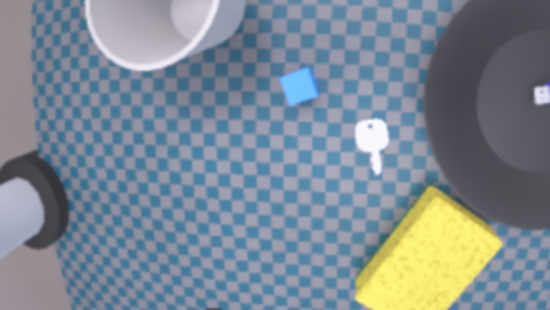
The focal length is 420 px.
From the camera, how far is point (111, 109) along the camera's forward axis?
0.335 m

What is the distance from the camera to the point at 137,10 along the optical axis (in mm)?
265

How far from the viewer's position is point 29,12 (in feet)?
1.833

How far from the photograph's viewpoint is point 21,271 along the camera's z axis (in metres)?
0.565

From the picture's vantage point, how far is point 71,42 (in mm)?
330

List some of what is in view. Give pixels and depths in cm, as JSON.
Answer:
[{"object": "key", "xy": [372, 139], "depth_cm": 29.4}, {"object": "sponge", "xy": [425, 261], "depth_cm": 27.4}, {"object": "plate", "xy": [520, 135], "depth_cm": 27.0}, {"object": "block", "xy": [299, 86], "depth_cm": 28.0}]
